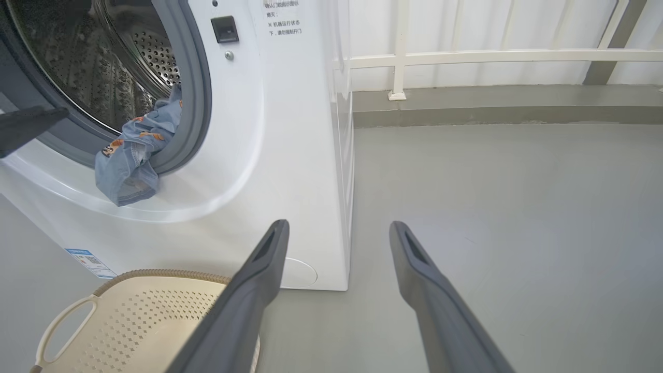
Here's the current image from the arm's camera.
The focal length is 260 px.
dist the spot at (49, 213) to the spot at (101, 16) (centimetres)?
45.0

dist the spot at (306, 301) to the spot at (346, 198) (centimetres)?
23.0

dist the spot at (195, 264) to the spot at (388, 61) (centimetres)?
88.6

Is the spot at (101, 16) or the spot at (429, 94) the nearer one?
spot at (101, 16)

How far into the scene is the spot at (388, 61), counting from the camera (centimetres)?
92.0

